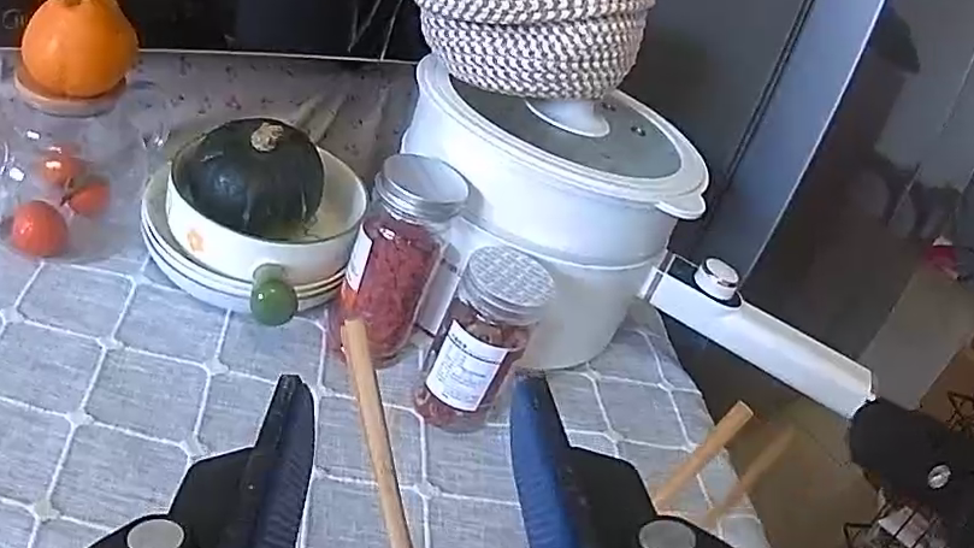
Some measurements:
Identify the direction, left or right, in which the squash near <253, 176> must move to be horizontally centred in the picture.
=> Right.
what sideways direction should the bowl near <226, 252> move in to be centred in the image horizontally?
=> Right.
Estimate the width of the squash: is it above 200 millimetres? (Y/N)
=> N.
